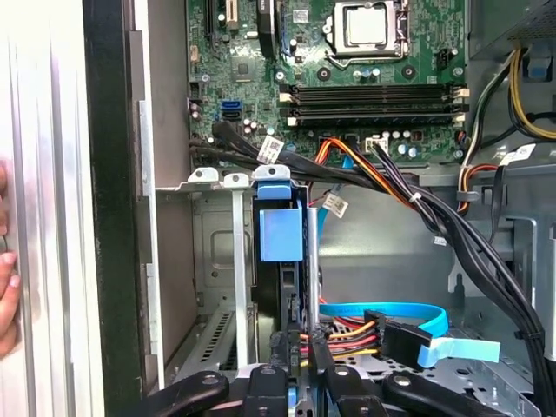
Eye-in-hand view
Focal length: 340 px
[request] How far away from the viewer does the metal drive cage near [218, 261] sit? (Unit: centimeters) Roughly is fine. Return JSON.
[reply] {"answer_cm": 33}
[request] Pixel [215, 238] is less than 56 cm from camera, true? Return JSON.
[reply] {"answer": true}
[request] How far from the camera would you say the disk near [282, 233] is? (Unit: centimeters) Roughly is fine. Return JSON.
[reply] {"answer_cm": 17}
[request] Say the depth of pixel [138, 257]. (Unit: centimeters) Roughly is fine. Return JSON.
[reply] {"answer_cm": 16}
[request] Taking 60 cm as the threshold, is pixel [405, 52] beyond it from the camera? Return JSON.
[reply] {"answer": false}
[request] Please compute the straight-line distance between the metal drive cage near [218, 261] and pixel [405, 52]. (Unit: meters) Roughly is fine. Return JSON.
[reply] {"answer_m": 0.25}
